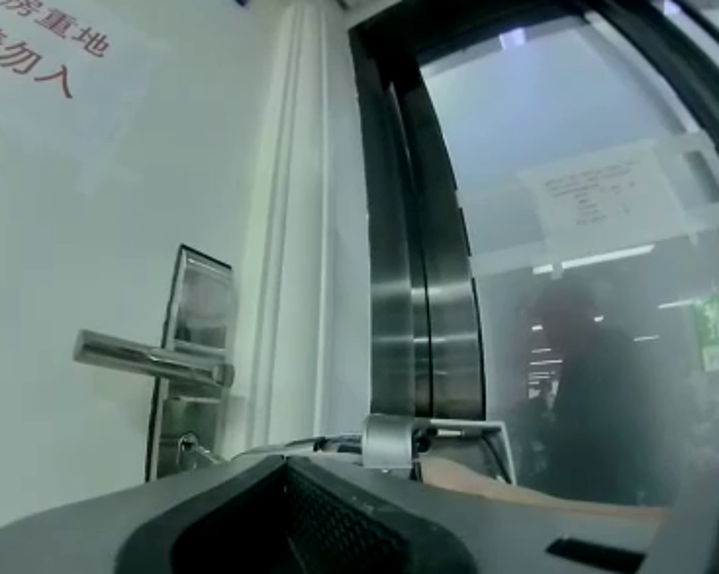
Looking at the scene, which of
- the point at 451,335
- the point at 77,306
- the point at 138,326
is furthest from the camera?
the point at 451,335

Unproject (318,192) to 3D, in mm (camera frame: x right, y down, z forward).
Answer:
(-58, -144, 441)

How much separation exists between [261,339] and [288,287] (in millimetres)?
77

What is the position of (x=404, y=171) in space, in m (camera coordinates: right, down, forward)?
(0.123, -0.296, 0.766)

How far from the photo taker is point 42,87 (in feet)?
0.47

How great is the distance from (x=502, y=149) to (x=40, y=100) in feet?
2.92

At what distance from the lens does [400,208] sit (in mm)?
667

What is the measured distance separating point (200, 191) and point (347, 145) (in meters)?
0.46

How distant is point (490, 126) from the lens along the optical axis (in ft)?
2.57

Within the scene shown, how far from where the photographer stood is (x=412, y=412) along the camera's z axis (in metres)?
0.49

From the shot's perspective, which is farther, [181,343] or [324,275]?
[324,275]

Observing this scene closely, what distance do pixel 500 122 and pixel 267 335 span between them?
2.788ft

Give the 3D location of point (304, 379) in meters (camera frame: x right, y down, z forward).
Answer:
(-0.060, 0.106, 0.324)

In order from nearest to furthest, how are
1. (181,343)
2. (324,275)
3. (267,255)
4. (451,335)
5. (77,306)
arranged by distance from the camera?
(77,306)
(181,343)
(267,255)
(324,275)
(451,335)

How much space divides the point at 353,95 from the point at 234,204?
0.71 metres

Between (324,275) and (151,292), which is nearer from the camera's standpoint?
(151,292)

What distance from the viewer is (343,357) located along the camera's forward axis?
17.82 inches

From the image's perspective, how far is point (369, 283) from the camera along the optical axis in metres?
0.60

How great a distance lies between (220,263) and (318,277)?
132 mm

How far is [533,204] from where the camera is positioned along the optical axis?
0.65 m

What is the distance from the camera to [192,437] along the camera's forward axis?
215 millimetres

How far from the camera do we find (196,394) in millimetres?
230

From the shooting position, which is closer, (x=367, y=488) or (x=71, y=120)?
(x=367, y=488)
